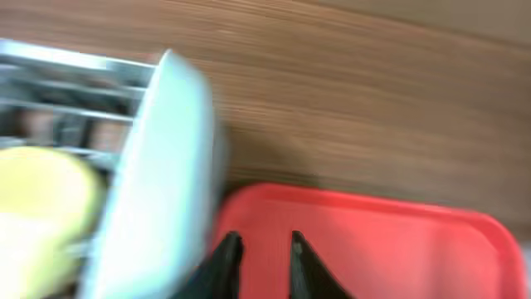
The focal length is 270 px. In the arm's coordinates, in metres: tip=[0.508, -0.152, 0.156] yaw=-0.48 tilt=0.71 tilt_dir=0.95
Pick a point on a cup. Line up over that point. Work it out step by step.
Cup: at (41, 207)
Where the gripper would land: (243, 228)
Gap right in the image ≈ -0.108 m
Gap up in the image ≈ 0.013 m
Image right, in the arm's axes = (cos(yaw), sin(yaw)) = (cos(-0.48), sin(-0.48)) = (0.887, -0.462)
Image up, in the arm's axes = (-sin(yaw), cos(yaw)) = (0.462, 0.887)
Move = gap right × image right + gap up × image up = -0.108 × (0.887, -0.462) + 0.013 × (0.462, 0.887) = (-0.090, 0.061) m
Goal = tip + move = (0.508, -0.152) + (-0.090, 0.061) = (0.418, -0.091) m
Length of the move = √((-0.090)² + 0.061²) = 0.109 m
Already lined up (within 0.02 m)? 0.109 ≥ 0.02, so no
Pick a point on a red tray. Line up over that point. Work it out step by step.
Red tray: at (373, 248)
Where the gripper would land: (243, 228)
Gap right in the image ≈ 0.127 m
Gap up in the image ≈ -0.018 m
Image right, in the arm's axes = (cos(yaw), sin(yaw)) = (cos(-0.48), sin(-0.48)) = (0.887, -0.462)
Image up, in the arm's axes = (-sin(yaw), cos(yaw)) = (0.462, 0.887)
Move = gap right × image right + gap up × image up = 0.127 × (0.887, -0.462) + (-0.018) × (0.462, 0.887) = (0.104, -0.075) m
Goal = tip + move = (0.508, -0.152) + (0.104, -0.075) = (0.612, -0.227) m
Length of the move = √(0.104² + (-0.075)²) = 0.128 m
Already lined up (within 0.02 m)? 0.128 ≥ 0.02, so no
